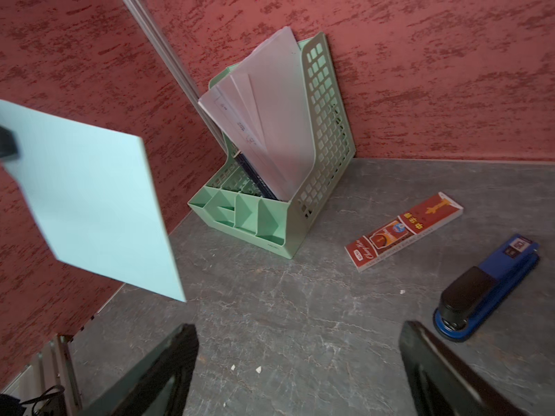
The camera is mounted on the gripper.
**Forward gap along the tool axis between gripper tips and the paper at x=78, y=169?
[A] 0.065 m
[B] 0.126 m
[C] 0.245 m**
A

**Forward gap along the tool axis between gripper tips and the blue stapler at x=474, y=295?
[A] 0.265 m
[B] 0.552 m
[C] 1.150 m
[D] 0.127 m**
D

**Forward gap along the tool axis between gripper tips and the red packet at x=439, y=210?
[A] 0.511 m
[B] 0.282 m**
B

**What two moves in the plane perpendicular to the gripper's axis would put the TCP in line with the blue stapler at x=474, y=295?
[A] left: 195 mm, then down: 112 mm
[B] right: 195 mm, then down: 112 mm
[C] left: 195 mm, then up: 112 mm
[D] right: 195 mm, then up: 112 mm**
B

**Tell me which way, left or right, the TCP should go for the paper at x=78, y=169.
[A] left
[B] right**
A

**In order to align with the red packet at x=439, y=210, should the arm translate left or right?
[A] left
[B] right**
B

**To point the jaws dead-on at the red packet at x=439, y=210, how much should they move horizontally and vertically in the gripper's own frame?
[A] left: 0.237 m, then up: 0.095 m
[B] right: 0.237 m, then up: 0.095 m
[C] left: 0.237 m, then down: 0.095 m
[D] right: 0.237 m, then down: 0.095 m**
D

